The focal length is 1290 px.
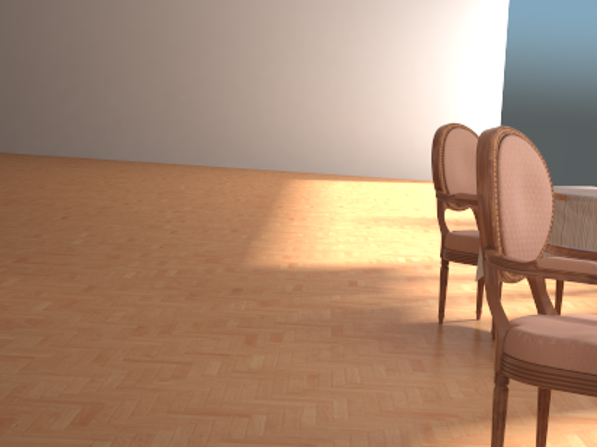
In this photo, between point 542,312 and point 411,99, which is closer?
point 542,312

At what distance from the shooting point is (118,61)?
2013 cm

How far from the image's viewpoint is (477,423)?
13.2 feet

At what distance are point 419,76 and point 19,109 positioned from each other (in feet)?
20.3

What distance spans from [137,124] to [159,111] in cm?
39

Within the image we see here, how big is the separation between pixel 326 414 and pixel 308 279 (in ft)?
10.6

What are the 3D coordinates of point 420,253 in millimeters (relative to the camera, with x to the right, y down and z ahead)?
(860, 209, 9051)

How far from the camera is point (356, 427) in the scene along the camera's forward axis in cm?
390

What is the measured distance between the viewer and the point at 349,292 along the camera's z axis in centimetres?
683

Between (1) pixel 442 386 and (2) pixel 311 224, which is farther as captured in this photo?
(2) pixel 311 224

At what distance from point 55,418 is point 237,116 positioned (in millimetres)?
16466

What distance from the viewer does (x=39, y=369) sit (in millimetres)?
4500

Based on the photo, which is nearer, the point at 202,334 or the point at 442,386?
the point at 442,386

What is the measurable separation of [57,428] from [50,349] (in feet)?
3.87

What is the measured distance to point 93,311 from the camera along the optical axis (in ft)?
18.9

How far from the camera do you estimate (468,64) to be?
2000cm

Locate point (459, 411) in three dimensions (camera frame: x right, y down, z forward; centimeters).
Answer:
(52, 61, 418)

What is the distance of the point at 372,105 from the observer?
20.1 m

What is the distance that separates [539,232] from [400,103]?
16.8 metres

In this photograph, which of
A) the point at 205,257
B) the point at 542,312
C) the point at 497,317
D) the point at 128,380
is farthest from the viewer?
the point at 205,257

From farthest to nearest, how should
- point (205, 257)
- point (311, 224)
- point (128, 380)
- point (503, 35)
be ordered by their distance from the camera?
point (503, 35), point (311, 224), point (205, 257), point (128, 380)

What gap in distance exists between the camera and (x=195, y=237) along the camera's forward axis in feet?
30.2

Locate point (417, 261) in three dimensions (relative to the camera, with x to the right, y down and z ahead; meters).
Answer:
(0.79, 0.25, 8.48)
